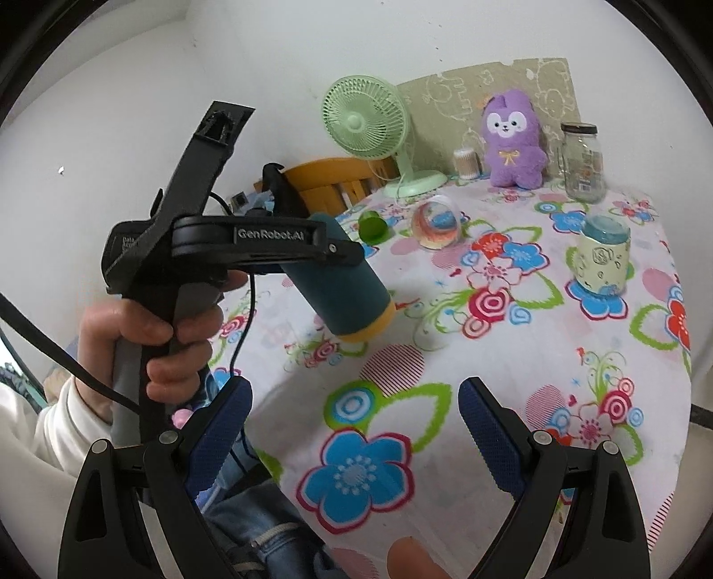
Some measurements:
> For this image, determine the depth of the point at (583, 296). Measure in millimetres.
It's 211 mm away.
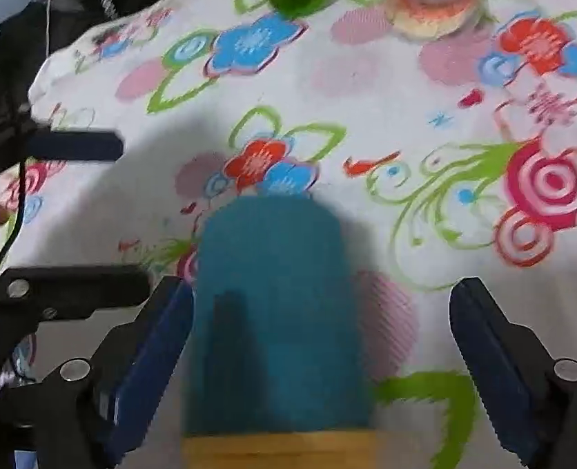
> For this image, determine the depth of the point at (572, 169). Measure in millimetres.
It's 181 mm away.
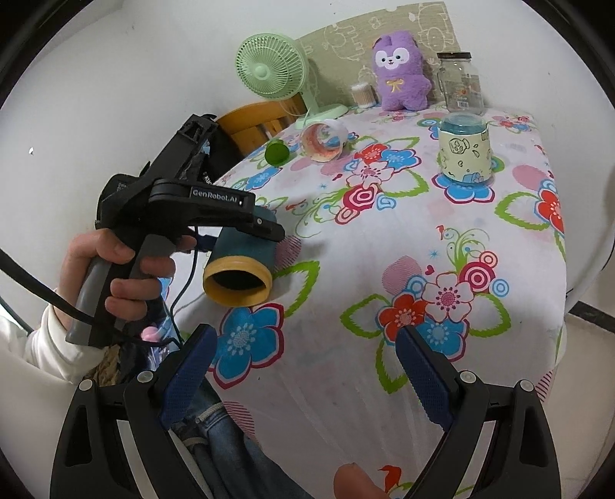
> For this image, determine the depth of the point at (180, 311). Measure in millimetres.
It's 274 mm away.
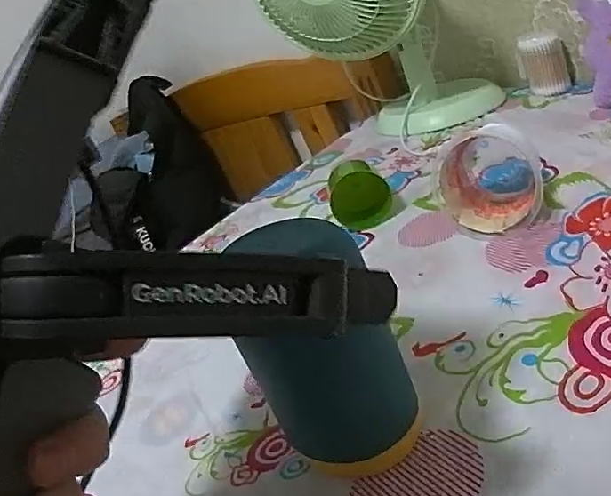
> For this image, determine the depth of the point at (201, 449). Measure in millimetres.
It's 294 mm away.
